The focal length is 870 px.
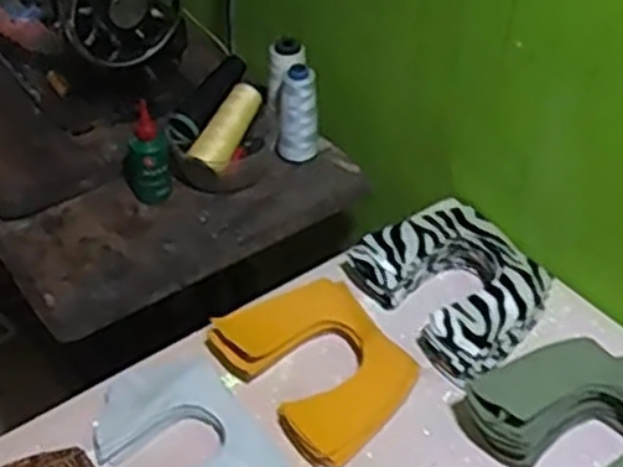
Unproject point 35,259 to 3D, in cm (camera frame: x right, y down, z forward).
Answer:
(-28.1, 2.6, 86.7)

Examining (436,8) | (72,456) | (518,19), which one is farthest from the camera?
(436,8)

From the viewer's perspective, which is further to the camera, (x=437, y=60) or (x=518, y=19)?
(x=437, y=60)

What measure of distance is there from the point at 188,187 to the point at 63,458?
368mm

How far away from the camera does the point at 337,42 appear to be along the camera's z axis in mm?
1026

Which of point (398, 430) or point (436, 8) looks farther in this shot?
point (436, 8)

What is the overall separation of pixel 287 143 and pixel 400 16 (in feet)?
0.616

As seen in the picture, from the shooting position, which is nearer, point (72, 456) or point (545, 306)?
point (72, 456)

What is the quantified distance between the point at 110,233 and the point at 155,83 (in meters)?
0.212

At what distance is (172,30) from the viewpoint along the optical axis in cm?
97.7

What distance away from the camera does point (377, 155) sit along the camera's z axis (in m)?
1.016

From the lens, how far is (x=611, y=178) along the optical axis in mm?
768

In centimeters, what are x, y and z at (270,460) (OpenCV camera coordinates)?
(-3.4, 18.1, 70.2)

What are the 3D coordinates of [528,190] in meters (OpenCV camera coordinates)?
(0.204, -0.042, 0.847)

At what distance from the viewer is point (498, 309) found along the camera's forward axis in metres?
0.781

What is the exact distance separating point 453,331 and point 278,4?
1.677 ft

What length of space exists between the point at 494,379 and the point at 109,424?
313 millimetres

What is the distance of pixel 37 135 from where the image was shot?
1.024m

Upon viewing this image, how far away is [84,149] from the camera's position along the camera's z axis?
96.7cm

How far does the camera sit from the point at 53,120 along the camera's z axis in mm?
1019

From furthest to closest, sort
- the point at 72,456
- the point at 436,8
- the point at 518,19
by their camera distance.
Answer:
the point at 436,8
the point at 518,19
the point at 72,456

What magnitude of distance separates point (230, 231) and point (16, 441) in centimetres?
31.3

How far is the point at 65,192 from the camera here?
946 millimetres
